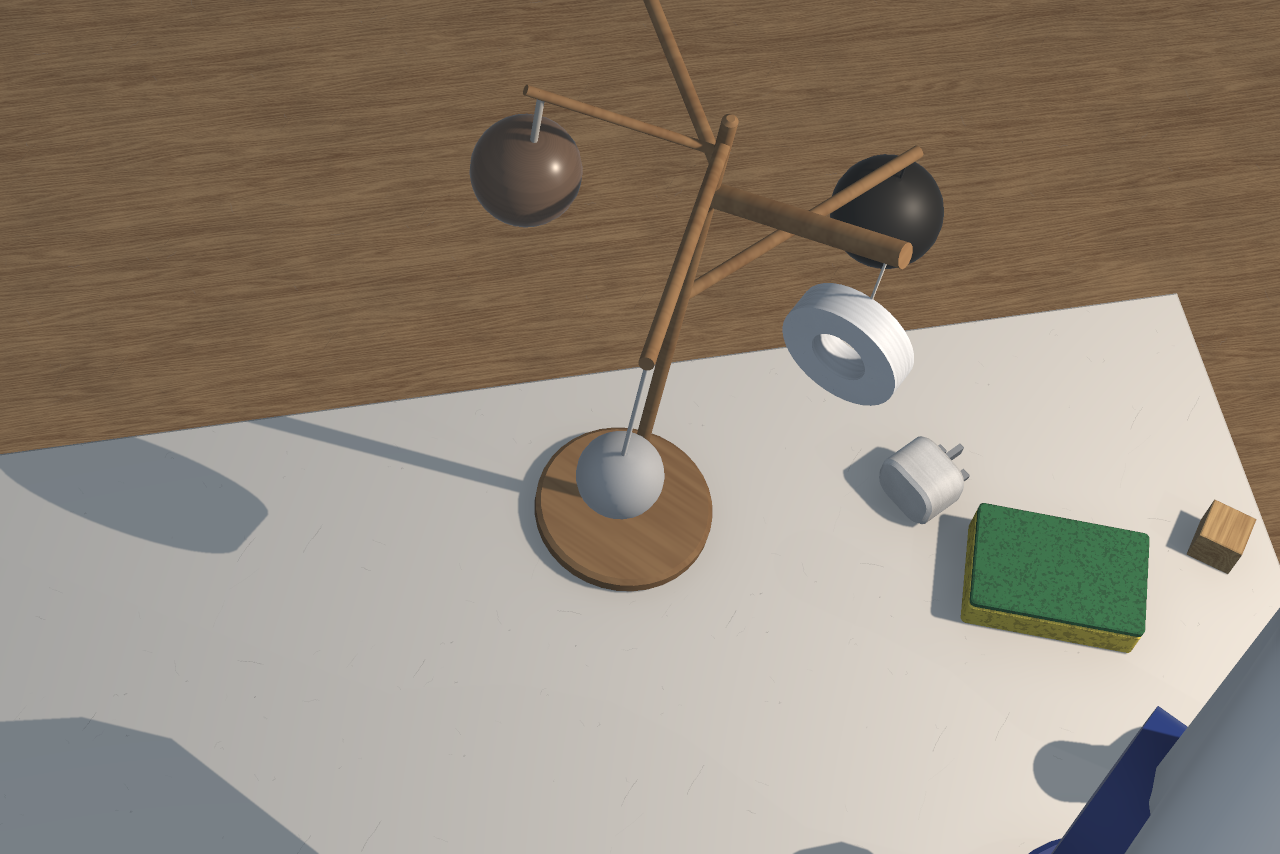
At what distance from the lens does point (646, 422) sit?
1.574 m

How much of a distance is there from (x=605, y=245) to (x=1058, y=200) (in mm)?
511

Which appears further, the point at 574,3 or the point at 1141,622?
the point at 574,3

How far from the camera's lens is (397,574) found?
164.1cm

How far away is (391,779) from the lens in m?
1.576

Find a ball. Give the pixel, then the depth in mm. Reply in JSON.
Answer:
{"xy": [525, 171], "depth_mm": 1324}

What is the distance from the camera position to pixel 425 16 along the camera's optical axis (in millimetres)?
2964

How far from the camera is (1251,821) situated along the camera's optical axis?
111.2 cm

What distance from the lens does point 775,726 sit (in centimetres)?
162.5

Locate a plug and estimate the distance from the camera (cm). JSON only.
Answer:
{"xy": [923, 479], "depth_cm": 167.9}

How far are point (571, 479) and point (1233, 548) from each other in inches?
16.51

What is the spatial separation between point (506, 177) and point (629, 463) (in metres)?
0.160

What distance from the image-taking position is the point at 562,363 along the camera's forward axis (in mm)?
2770

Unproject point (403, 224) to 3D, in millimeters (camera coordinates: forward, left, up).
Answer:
(2827, 249, 213)

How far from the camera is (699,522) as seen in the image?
5.481ft

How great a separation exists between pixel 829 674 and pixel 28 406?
1.259 m

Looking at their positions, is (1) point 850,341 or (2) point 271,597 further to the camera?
(2) point 271,597

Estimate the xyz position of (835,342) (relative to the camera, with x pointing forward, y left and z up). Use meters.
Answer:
(1.400, -0.102, 0.044)

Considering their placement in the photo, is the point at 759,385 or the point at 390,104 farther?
the point at 390,104
